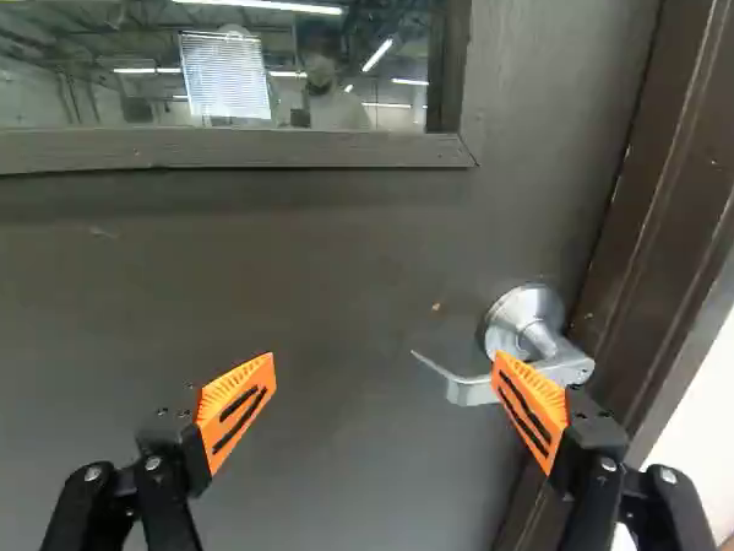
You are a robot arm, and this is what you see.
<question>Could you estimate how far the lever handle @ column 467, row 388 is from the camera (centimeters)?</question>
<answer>about 20.2 cm</answer>
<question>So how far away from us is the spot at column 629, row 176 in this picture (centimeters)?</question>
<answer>about 23.2 cm</answer>
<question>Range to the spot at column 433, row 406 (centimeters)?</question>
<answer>about 29.2 cm</answer>
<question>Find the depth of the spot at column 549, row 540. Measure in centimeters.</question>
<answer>about 34.0 cm</answer>
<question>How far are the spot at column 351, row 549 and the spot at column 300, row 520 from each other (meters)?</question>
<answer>about 0.101 m</answer>
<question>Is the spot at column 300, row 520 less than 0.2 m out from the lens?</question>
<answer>no</answer>
